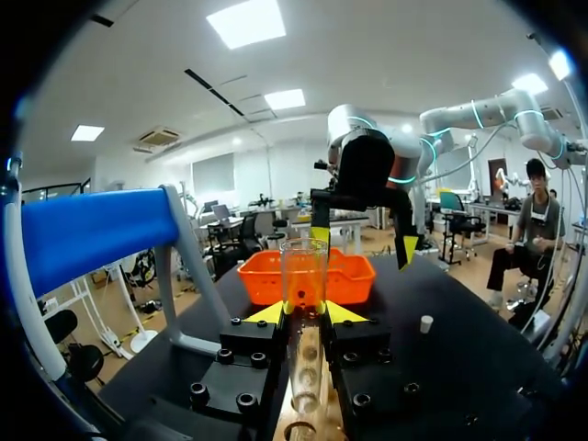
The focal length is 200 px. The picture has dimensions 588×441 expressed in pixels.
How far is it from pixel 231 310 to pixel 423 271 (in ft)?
1.72

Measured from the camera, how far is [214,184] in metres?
5.29

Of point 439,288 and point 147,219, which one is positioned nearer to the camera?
point 147,219

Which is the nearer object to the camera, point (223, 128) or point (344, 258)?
point (344, 258)

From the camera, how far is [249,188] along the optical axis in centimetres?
517.5

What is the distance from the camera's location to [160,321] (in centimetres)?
137.4

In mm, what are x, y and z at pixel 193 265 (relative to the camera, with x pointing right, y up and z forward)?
(-138, -44, 215)

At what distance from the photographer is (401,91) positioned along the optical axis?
88.86 inches

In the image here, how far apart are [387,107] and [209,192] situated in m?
5.21

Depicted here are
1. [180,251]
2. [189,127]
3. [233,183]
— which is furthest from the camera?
[233,183]

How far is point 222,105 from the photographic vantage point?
2.44 metres

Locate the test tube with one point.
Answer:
(303, 275)

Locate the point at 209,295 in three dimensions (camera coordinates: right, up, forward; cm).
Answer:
(-12.3, -8.5, 22.4)

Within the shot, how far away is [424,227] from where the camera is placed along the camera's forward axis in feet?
6.99

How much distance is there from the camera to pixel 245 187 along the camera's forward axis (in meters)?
5.18

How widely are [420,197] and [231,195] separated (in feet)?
15.68

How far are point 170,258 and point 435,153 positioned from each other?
71.2 centimetres

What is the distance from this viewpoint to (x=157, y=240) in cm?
17.1
